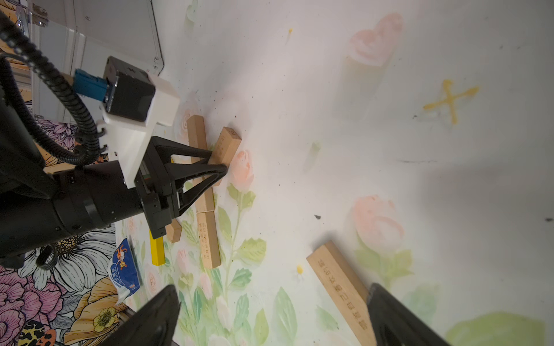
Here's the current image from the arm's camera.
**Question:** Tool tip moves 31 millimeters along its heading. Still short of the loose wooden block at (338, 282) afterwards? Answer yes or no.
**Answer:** Yes.

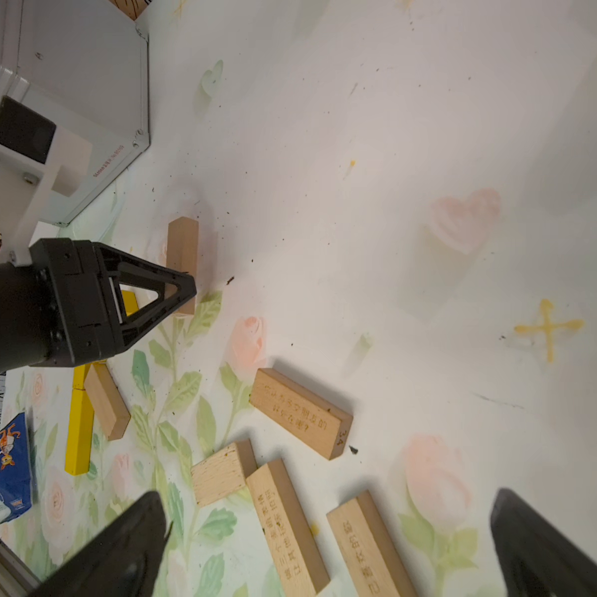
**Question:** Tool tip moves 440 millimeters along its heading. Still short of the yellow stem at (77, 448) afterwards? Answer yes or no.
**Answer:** No.

